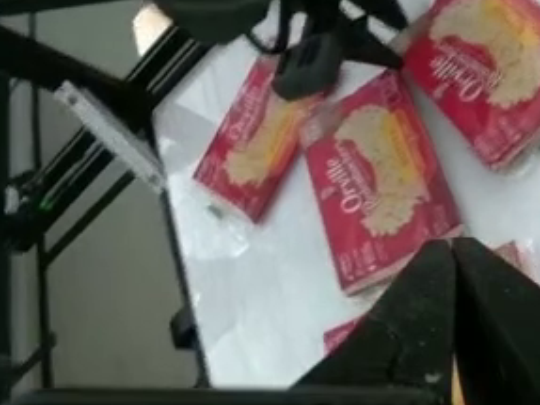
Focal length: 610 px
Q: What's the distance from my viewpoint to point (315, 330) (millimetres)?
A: 475
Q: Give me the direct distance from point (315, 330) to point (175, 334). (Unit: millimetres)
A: 174
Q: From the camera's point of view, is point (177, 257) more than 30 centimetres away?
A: Yes.
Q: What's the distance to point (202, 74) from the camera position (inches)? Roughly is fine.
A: 27
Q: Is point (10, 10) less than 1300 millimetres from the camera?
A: Yes.
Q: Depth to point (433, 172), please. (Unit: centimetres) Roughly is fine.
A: 42
